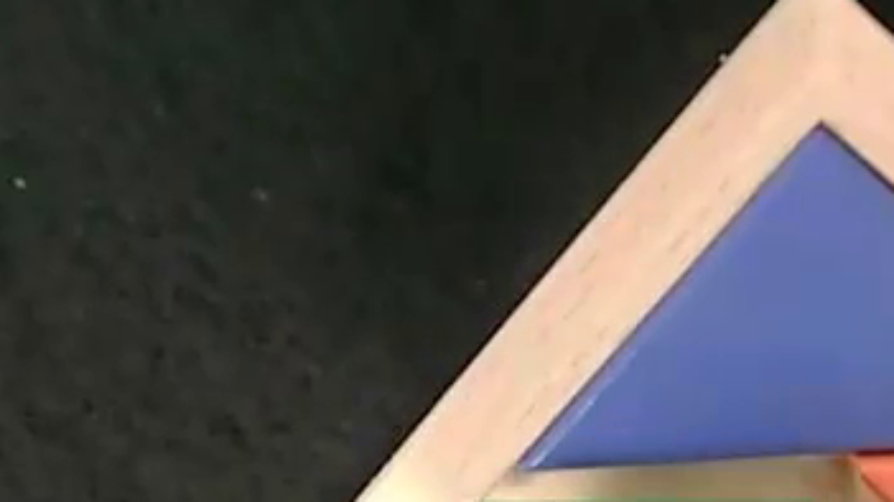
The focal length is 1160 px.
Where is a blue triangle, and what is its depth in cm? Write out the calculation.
Position in the image: (831, 324)
Edges: (814, 131), (832, 451)
Apparent span = √((832 − 814)² + (451 − 131)²) = 321 px
Physical span ≈ 3.5 cm
Distance from the camera = focal length × physical span ÷ apparent span = 1160 × 3.5 ÷ 321 = 12.6 cm
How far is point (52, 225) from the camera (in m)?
0.125
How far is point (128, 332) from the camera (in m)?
0.129
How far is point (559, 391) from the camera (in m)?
0.131
